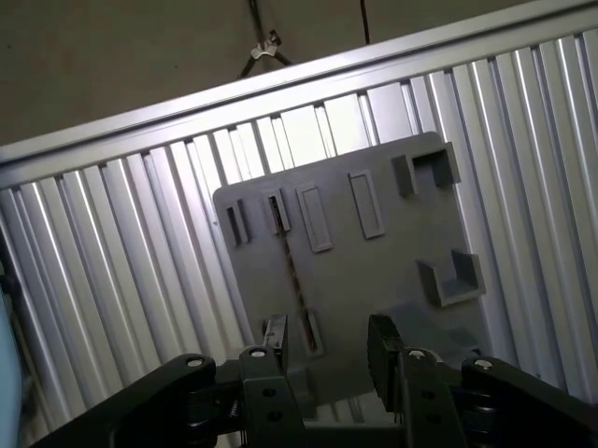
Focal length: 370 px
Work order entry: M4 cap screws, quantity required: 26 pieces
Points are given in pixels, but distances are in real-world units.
Q: Judging from the image, how far is pixel (364, 429) from pixel (223, 143)? Answer in a sentence.
A: The vector from pixel (364, 429) to pixel (223, 143) has a length of 282 millimetres.
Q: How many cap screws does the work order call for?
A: The work order calls for 26 pieces.
Q: Find the distance between the point located at (374, 271) and the camera. Answer in a sentence.
A: The estimated depth of the point located at (374, 271) from the camera is 328 millimetres.
Q: how far away is pixel (129, 214) from the camera in this shot
Answer in a sentence.
A: The estimated depth of pixel (129, 214) from the camera is 327 millimetres.
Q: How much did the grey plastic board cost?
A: Can't tell from the photo.
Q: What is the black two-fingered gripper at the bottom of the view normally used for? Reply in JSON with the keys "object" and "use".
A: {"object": "black two-fingered gripper", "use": "grasping and holding objects"}
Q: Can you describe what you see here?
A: A grey board with raised rectangular slots and brackets lies on a ridged, shiny metal surface, with a black two-fingered gripper reaching in from the bottom.
